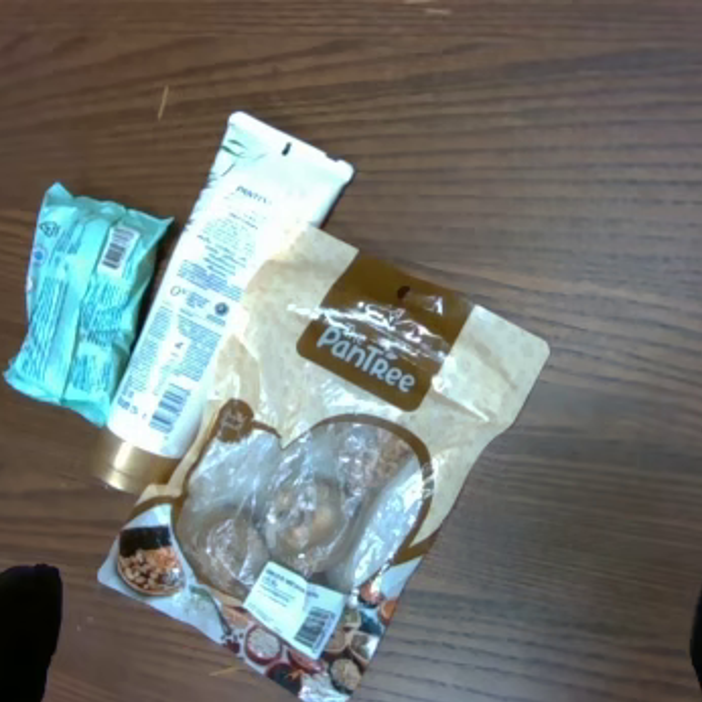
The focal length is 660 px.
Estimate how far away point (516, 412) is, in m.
0.336
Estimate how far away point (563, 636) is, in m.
0.326
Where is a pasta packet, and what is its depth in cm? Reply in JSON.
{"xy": [374, 376], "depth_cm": 33.1}
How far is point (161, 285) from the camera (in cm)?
35.8
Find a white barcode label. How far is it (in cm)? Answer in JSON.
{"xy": [299, 607], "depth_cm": 33.9}
